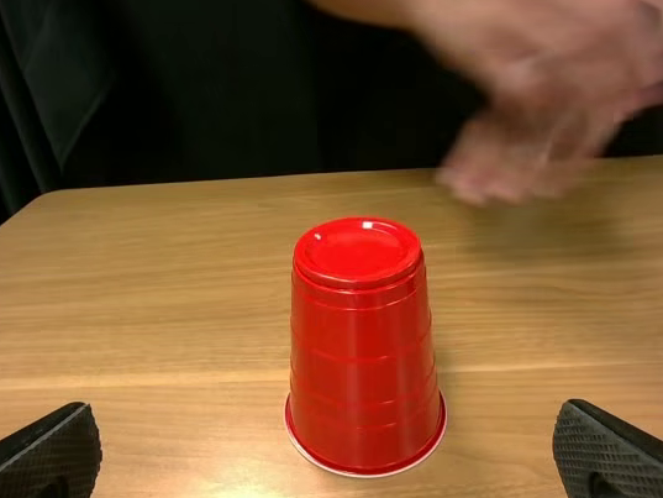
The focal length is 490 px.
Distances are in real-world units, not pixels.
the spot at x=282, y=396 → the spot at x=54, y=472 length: 10 inches
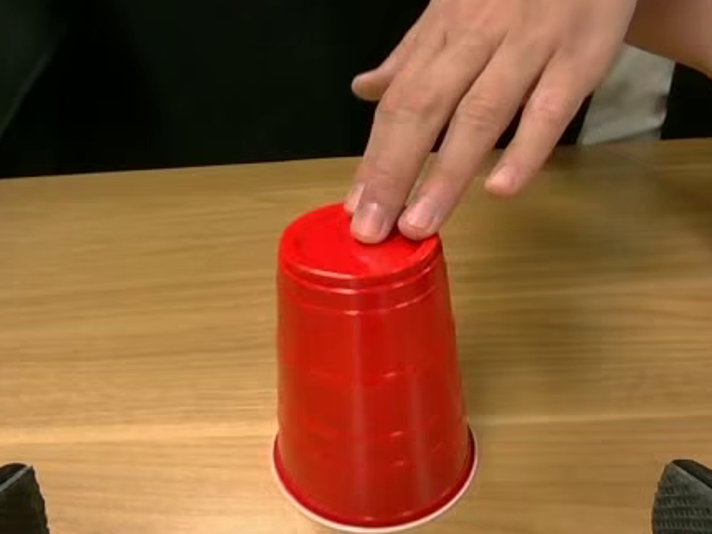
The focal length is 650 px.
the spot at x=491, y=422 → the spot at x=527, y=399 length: 1 inch
